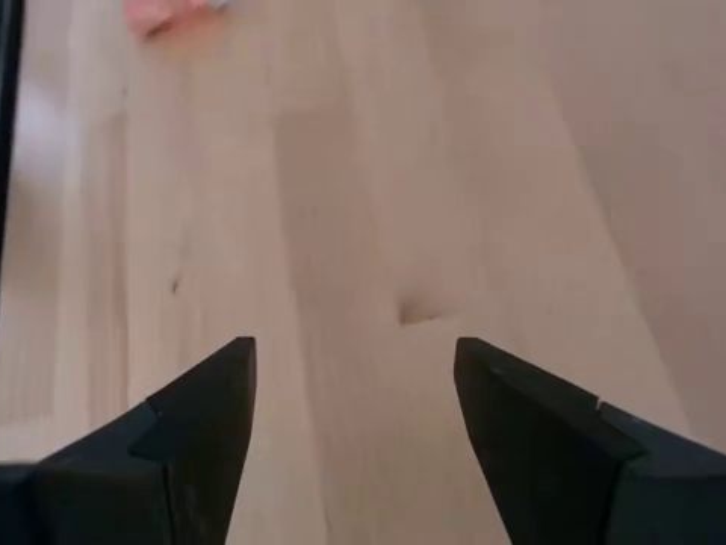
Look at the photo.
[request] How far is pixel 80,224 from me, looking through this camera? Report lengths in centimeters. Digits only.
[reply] 27.8
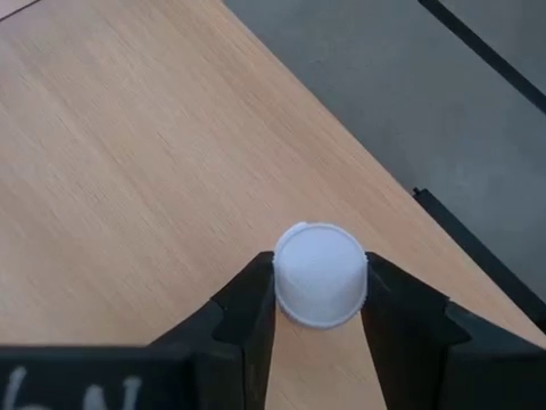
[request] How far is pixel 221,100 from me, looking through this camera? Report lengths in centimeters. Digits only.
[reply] 15.7
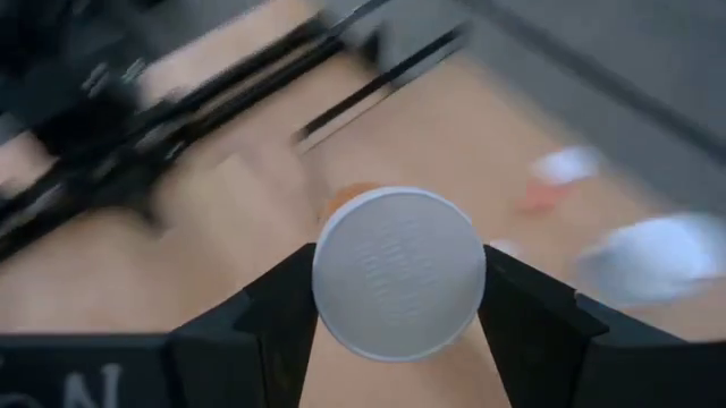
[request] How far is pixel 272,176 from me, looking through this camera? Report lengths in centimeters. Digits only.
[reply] 51.2
